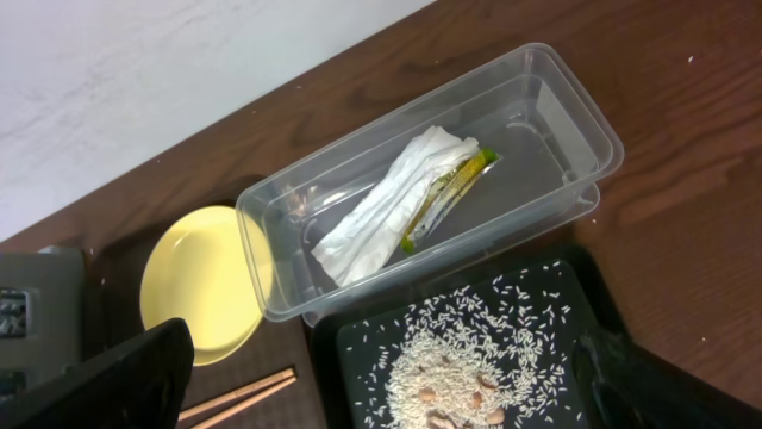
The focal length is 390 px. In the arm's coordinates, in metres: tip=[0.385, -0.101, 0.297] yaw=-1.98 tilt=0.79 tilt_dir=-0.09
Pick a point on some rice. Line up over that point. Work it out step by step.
Rice: pixel (458, 370)
Spot straight below the gripper: (474, 343)
Gap right in the picture ~ -0.016 m
Gap up in the picture ~ -0.024 m
Picture right, in the arm's axes = (cos(yaw), sin(yaw)) = (cos(-1.98), sin(-1.98)) = (-0.398, -0.917)
Picture up, in the arm's axes = (-sin(yaw), cos(yaw)) = (0.917, -0.398)
Move = gap right * picture right + gap up * picture up = -0.016 * (-0.398, -0.917) + (-0.024) * (0.917, -0.398) = (-0.016, 0.024) m
Goal = tip + move = (0.385, -0.101) + (-0.016, 0.024) = (0.369, -0.077) m
Distance to move = sqrt((-0.016)**2 + 0.024**2) = 0.029 m
Lined up already (within 0.02 m)? 0.029 >= 0.02, so no
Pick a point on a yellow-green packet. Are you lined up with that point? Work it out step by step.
Yellow-green packet: pixel (450, 194)
Spot straight below the gripper: (474, 343)
Gap right in the picture ~ -0.012 m
Gap up in the picture ~ 0.142 m
Picture right, in the arm's axes = (cos(yaw), sin(yaw)) = (cos(-1.98), sin(-1.98)) = (-0.398, -0.917)
Picture up, in the arm's axes = (-sin(yaw), cos(yaw)) = (0.917, -0.398)
Move = gap right * picture right + gap up * picture up = -0.012 * (-0.398, -0.917) + 0.142 * (0.917, -0.398) = (0.135, -0.046) m
Goal = tip + move = (0.385, -0.101) + (0.135, -0.046) = (0.520, -0.147) m
Distance to move = sqrt(0.135**2 + (-0.046)**2) = 0.143 m
Lined up (within 0.02 m)? 0.143 >= 0.02, so no
